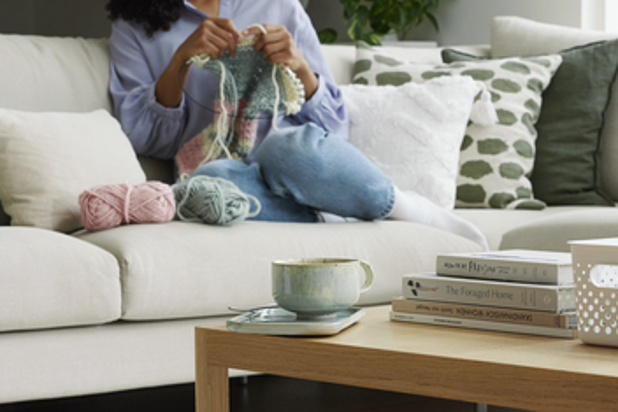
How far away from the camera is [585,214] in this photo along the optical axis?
124 inches

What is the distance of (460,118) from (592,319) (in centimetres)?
214

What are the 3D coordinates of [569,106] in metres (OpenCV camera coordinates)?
(0.69, -0.27, 3.73)

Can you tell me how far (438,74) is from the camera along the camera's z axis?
3.72m

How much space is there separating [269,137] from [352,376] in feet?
5.40

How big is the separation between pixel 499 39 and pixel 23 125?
166cm

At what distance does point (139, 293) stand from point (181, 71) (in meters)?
0.87

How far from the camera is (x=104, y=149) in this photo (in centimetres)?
303

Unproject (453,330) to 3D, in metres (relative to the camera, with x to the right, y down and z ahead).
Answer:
(0.17, 0.14, 1.61)

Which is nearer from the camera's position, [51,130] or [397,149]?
[51,130]

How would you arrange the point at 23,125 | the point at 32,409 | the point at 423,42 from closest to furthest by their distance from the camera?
the point at 23,125
the point at 32,409
the point at 423,42

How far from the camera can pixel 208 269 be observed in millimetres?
2675

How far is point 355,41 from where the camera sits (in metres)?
4.82

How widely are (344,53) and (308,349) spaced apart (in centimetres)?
241

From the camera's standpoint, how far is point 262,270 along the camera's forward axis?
9.02 ft

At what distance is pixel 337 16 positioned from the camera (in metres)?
5.38

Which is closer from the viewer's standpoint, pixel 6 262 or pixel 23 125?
pixel 6 262

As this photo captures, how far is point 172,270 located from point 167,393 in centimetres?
110

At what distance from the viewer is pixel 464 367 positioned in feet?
4.50

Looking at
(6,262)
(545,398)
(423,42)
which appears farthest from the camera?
(423,42)

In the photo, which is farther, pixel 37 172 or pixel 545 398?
pixel 37 172

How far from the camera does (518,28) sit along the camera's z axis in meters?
4.04

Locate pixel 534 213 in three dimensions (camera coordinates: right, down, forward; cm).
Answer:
(57, 2, 354)
